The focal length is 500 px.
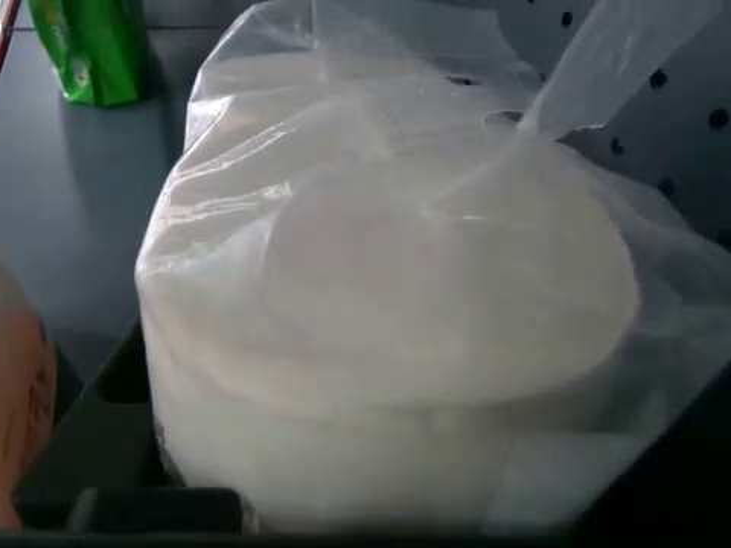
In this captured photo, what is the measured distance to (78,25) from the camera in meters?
0.354

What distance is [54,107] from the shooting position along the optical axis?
40.2cm

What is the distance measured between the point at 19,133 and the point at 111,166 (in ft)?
0.289

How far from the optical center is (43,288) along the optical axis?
27.2 centimetres

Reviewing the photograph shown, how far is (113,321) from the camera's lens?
265 mm

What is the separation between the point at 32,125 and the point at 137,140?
86 millimetres

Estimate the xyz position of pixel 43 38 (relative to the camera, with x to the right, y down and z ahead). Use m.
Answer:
(-0.247, -0.181, 0.360)

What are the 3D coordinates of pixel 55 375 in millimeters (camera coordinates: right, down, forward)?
(-155, 51, 236)

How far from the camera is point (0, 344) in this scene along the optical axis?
171 mm

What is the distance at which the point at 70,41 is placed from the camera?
1.192 feet

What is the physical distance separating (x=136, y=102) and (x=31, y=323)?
0.285 metres

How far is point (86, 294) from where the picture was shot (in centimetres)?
27.5

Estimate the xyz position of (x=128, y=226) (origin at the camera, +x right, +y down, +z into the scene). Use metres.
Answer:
(-0.158, -0.032, 0.319)

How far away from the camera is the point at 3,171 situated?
33.4 cm

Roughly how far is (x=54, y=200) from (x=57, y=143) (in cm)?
7.3

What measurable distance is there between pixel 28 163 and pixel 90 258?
0.118 metres

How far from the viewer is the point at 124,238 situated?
1.018 feet
